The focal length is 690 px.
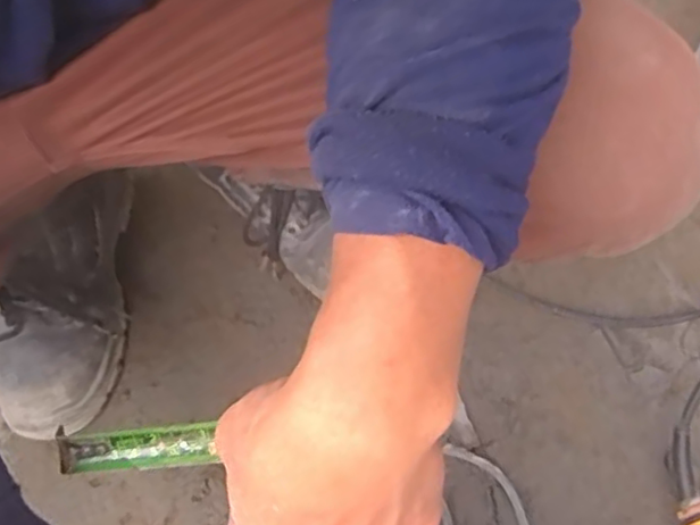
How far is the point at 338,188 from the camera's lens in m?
0.254

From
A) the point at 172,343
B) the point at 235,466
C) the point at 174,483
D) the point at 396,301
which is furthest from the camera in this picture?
the point at 172,343

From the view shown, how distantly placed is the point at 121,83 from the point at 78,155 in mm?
55

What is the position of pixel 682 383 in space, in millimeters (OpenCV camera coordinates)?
(280, 102, 568)

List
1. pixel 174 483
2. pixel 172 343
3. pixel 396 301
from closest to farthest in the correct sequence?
pixel 396 301, pixel 174 483, pixel 172 343

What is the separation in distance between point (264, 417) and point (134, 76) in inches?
8.10

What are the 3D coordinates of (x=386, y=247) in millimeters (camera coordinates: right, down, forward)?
(13, -5, 236)

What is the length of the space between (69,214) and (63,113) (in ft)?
0.810

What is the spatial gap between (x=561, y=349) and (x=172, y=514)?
36.2cm

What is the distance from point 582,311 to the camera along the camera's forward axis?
60.8cm

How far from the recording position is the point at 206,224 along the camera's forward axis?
705 millimetres

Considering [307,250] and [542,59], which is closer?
[542,59]

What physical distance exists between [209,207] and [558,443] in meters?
0.406

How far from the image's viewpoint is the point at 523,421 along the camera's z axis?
57.2 cm

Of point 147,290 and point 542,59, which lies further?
point 147,290

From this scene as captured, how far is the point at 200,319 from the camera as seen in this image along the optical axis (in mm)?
667

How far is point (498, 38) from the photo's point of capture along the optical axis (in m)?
0.237

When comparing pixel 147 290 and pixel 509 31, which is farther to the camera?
pixel 147 290

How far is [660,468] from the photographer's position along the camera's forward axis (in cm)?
54.0

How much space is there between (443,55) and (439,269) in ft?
0.238

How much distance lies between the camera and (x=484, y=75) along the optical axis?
23.6cm

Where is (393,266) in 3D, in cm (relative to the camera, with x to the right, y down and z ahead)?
(1.5, 0.2, 23.5)

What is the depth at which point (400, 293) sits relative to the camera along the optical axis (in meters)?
0.234
